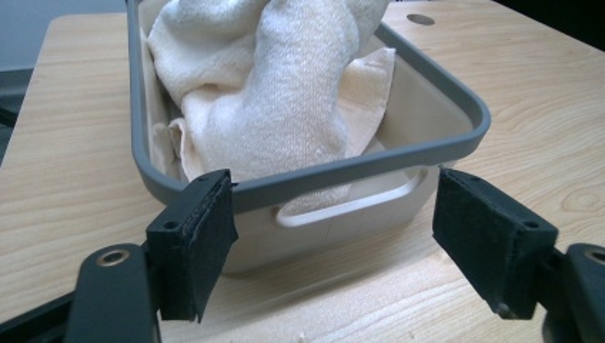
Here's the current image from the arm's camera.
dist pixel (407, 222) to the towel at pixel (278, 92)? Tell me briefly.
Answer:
approx 143 millimetres
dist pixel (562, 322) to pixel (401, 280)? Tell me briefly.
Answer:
approx 144 millimetres
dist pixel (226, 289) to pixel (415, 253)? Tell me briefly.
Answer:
approx 128 millimetres
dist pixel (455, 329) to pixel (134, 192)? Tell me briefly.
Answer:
approx 233 millimetres
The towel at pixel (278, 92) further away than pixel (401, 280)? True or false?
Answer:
false
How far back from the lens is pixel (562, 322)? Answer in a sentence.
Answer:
Its depth is about 62 millimetres.
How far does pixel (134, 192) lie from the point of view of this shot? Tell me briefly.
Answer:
Around 228 millimetres.
